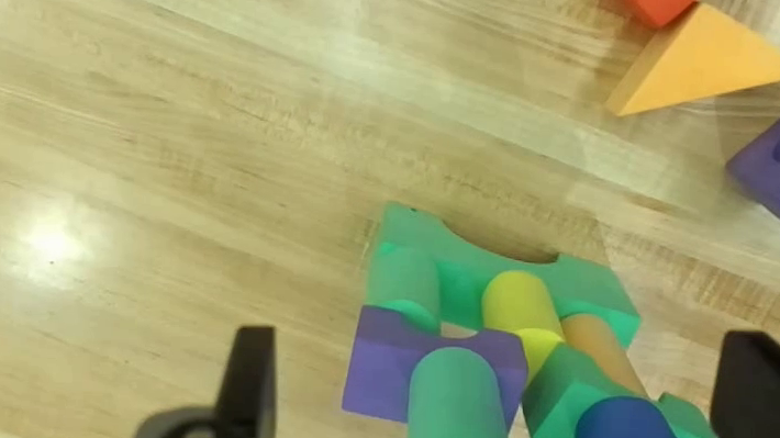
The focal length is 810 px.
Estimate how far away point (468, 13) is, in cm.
47.0
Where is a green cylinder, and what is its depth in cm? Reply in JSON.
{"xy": [458, 436], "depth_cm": 27.7}
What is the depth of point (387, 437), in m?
0.589
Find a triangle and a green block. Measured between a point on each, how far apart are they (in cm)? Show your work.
Triangle: pixel (706, 57), depth ≈ 43.1 cm
Green block: pixel (585, 284), depth ≈ 47.8 cm
Difference across the image ≈ 13.3 cm
Depth difference = 47.8 - 43.1 = 4.7 cm
Distance = sqrt(difference across the image^2 + depth difference^2) = sqrt(13.3^2 + 4.7^2) = 14.1 cm
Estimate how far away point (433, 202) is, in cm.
51.6
